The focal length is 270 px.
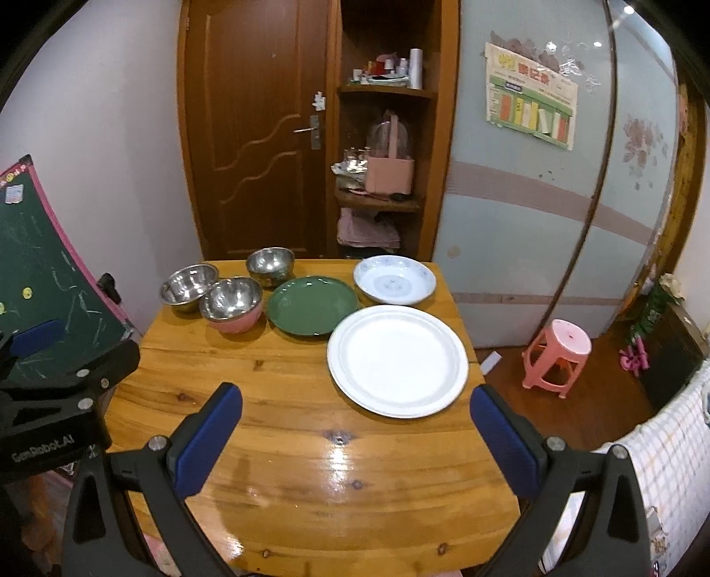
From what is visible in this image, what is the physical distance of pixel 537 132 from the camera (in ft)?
2.085

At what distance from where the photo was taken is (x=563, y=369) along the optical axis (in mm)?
1186

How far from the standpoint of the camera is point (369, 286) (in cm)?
58.7

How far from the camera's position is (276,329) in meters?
0.489

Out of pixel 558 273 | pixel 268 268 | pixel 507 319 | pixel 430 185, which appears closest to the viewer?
pixel 268 268

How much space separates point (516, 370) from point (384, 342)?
44.59 inches

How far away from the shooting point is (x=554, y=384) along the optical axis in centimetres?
112.2

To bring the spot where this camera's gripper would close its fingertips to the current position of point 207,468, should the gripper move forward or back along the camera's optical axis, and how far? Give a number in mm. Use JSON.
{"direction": "back", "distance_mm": 55}

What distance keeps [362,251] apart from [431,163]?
0.583m

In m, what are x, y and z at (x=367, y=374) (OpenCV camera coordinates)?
(0.018, 0.107, 0.415)

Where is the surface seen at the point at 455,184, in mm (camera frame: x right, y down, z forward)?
(328, -401, 793)

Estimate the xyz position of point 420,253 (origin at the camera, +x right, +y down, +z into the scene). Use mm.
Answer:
(231, -187, 947)

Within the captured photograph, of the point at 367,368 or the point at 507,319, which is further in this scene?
the point at 507,319

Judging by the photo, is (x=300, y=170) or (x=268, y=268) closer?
(x=268, y=268)

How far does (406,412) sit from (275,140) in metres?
1.429

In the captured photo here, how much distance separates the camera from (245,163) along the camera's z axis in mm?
1276

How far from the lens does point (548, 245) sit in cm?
93.1

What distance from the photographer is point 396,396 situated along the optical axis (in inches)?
15.18

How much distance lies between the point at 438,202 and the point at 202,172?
4.403 feet

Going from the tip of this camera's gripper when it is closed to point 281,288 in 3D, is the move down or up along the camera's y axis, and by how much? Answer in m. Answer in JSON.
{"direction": "up", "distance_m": 0.072}

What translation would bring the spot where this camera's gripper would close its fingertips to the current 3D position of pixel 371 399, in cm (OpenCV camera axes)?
(2.1, 9.8, 24.3)

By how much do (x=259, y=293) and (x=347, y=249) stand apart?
829mm

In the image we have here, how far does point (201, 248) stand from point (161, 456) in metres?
1.854

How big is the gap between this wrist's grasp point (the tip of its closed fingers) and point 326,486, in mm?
245

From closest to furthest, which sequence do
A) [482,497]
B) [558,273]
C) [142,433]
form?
1. [482,497]
2. [142,433]
3. [558,273]

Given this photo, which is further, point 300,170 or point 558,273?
point 300,170

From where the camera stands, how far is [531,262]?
0.990 meters
